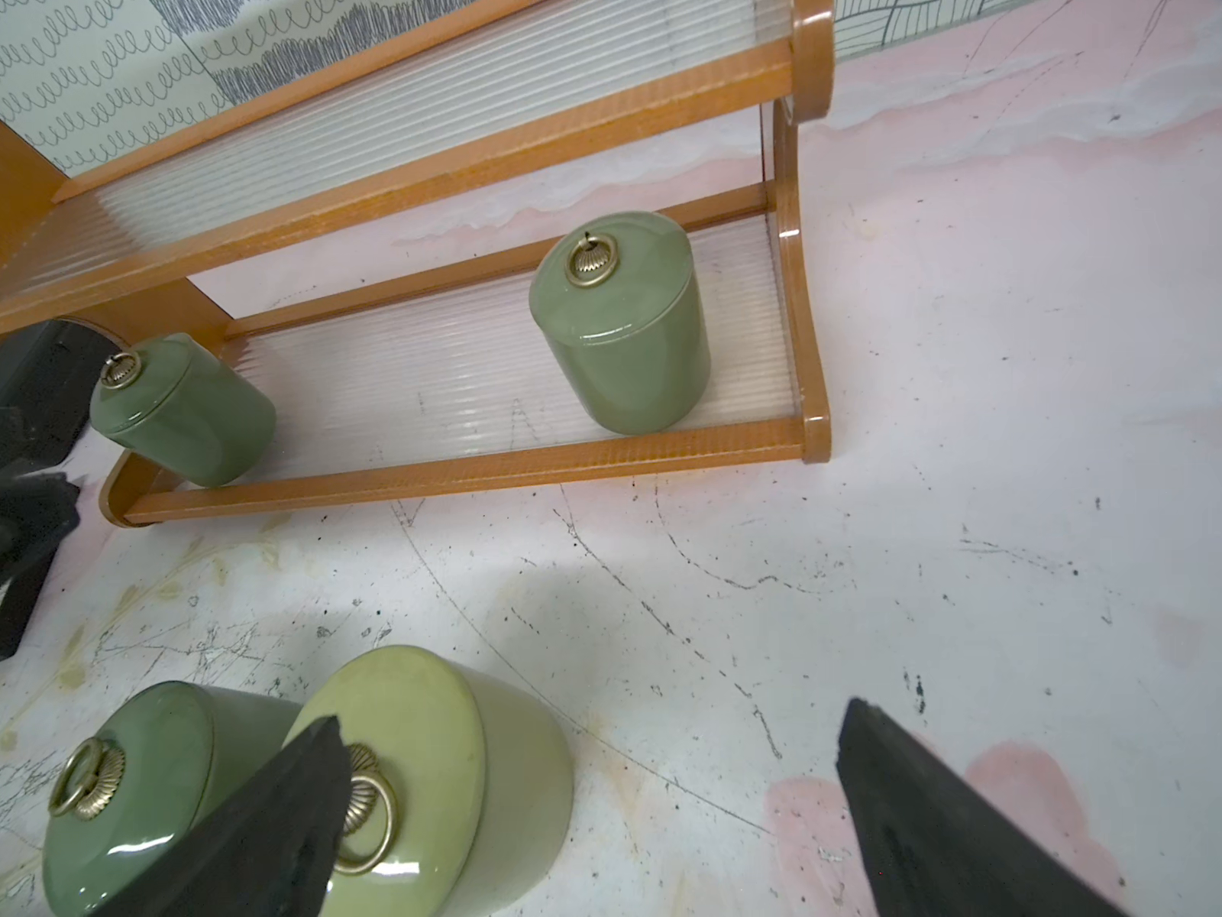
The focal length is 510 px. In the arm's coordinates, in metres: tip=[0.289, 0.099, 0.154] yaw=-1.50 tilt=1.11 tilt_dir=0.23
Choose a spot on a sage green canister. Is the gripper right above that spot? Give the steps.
Sage green canister: at (615, 291)
Spot straight below the gripper: (701, 797)
Offset right in the image ≈ 0.000 m
Offset up in the image ≈ 0.155 m
Image right, in the arm's axes = (cos(yaw), sin(yaw)) = (cos(-1.50), sin(-1.50)) = (0.071, -0.997)
Image up, in the arm's axes = (-sin(yaw), cos(yaw)) = (0.997, 0.071)
Move = offset right · image right + offset up · image up = 0.000 · (0.071, -0.997) + 0.155 · (0.997, 0.071) = (0.155, 0.011) m
Goal = tip + move = (0.289, 0.099) + (0.155, 0.011) = (0.444, 0.110) m
Length of the move = √(0.155² + 0.011²) = 0.155 m
Lined up (within 0.02 m)? 0.155 ≥ 0.02, so no
